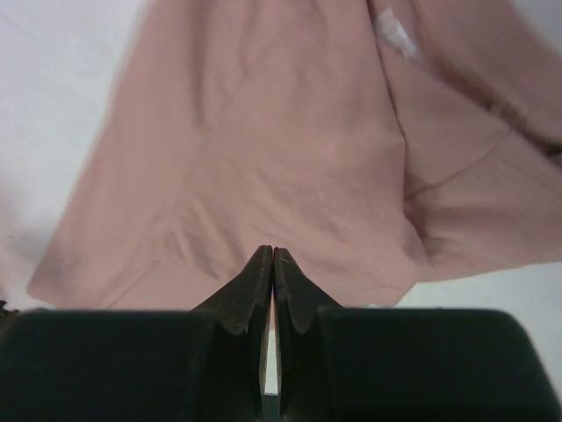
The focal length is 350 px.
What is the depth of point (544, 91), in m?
0.15
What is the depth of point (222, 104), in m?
0.21
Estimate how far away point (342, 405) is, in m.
0.03
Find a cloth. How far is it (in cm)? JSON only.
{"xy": [270, 123], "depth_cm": 20.5}
